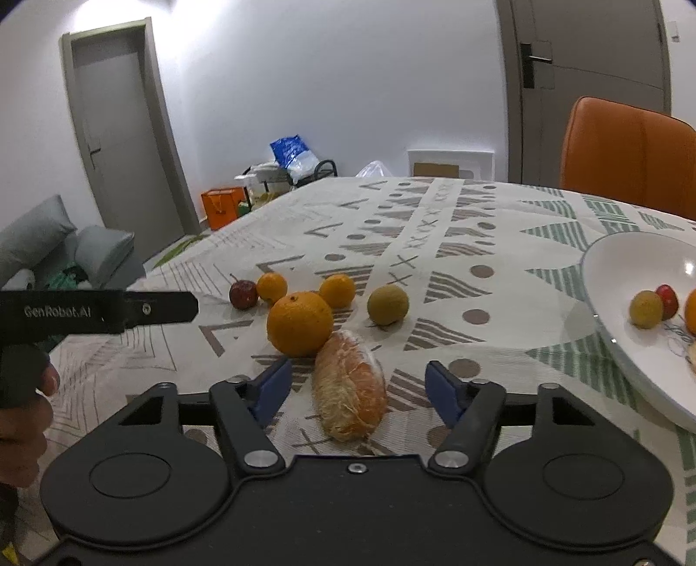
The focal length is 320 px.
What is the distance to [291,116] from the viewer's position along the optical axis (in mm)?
1809

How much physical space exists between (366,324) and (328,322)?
35 millimetres

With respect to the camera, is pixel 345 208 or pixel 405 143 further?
pixel 405 143

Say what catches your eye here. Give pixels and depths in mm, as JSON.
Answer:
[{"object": "white plate", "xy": [609, 278], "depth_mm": 180}, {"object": "tablecloth", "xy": [435, 227], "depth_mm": 322}, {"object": "peeled orange", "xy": [350, 387], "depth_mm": 156}]

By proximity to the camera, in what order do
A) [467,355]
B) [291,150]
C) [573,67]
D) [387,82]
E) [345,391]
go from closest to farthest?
[345,391], [467,355], [573,67], [387,82], [291,150]

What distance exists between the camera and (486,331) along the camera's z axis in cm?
19.4

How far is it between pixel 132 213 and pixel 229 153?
3.073 ft

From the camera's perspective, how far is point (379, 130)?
5.343 feet

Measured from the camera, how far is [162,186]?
229.5 cm

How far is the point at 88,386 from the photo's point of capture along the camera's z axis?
0.599 ft

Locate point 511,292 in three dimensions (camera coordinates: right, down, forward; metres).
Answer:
(0.111, 0.004, 0.216)

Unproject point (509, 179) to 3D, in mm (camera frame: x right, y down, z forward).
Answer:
(766, -542, 1446)

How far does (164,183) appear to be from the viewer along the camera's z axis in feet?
7.546

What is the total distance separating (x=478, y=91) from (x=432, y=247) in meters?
1.452

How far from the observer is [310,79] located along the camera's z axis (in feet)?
5.298

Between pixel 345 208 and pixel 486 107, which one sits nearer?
pixel 345 208

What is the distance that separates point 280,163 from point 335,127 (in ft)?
1.252

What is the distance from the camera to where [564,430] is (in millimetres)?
58
